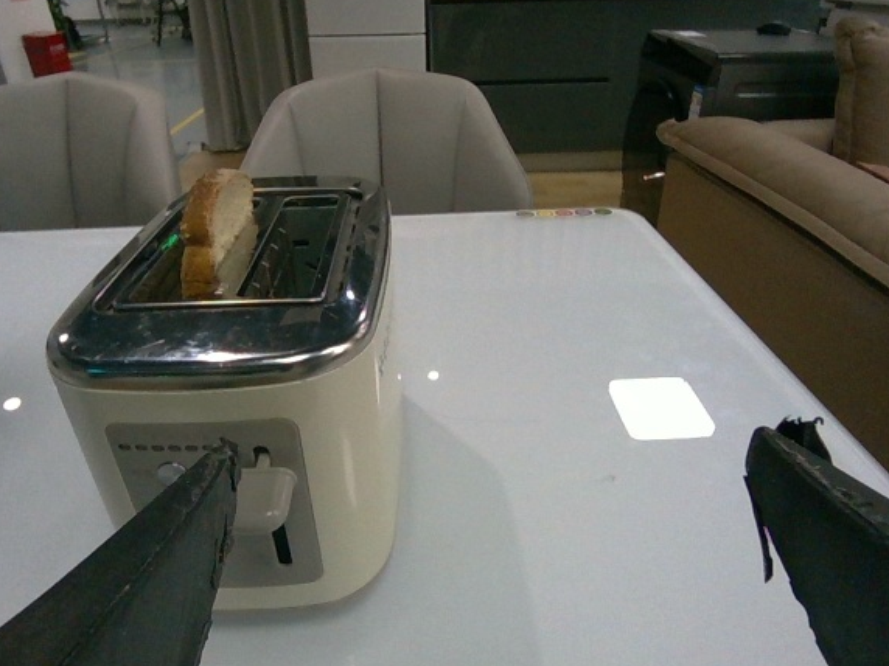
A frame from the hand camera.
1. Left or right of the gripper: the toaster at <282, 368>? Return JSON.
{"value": "left"}
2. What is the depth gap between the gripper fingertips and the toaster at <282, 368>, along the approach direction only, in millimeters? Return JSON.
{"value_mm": 130}
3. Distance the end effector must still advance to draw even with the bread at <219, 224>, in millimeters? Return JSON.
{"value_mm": 228}
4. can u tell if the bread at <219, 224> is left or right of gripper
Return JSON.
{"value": "left"}
